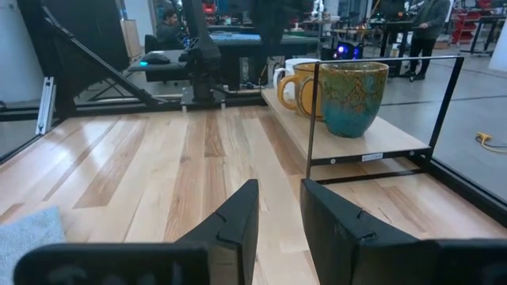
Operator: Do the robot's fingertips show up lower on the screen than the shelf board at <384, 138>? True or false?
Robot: True
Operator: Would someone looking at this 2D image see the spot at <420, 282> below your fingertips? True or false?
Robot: True
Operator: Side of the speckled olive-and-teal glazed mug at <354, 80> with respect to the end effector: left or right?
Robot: Right
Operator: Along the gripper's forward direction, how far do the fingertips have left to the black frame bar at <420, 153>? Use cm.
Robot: Approx. 27.7 cm
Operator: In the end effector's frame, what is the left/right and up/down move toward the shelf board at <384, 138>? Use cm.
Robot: Right 20.9 cm and down 8.9 cm
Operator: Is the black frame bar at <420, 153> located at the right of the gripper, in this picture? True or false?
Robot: True
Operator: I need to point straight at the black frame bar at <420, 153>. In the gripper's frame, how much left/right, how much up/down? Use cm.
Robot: Right 25.1 cm and down 10.0 cm
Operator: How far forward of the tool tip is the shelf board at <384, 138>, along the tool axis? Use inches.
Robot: Approx. 12.3 in
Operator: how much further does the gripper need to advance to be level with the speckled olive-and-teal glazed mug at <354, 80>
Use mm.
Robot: Approx. 293 mm
